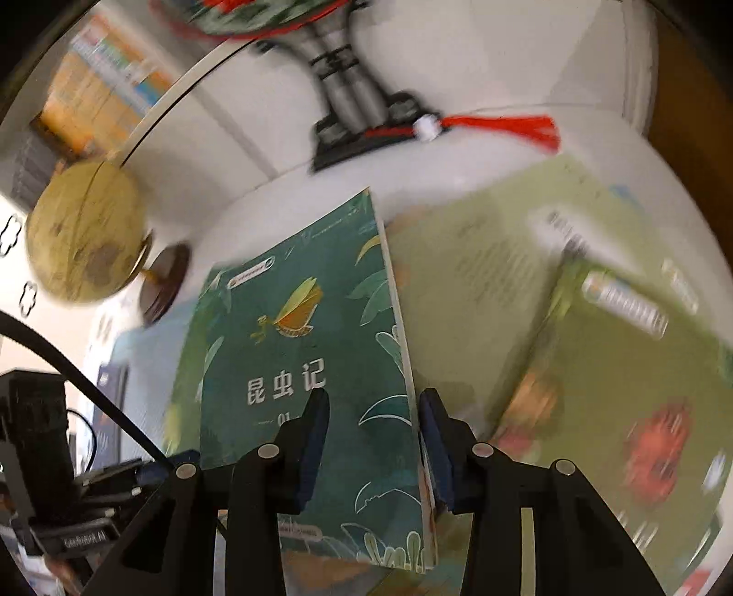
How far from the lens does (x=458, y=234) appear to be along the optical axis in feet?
0.506

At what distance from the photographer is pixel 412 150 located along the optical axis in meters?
0.234

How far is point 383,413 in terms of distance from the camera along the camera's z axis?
0.124m

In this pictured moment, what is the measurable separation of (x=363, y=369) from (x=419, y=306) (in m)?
0.045

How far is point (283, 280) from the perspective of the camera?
197 mm

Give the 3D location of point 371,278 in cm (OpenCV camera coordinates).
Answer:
(0.2, -2.5, 15.8)

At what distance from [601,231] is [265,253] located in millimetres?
247

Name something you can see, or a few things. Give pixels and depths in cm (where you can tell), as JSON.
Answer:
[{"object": "teal book", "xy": [312, 349], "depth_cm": 15.9}, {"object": "globe", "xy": [82, 230]}]

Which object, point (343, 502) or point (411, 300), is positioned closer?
point (343, 502)

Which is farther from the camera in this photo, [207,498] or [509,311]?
[509,311]

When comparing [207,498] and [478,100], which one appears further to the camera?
[478,100]

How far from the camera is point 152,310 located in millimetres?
318

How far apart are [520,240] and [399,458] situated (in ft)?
0.424

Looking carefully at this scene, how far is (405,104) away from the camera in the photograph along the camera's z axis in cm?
22.1

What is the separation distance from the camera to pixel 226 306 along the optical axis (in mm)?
222

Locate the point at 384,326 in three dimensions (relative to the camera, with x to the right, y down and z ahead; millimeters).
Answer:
(8, 1, 143)

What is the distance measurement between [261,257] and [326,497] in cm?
18.8

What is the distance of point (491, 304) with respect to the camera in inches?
5.27
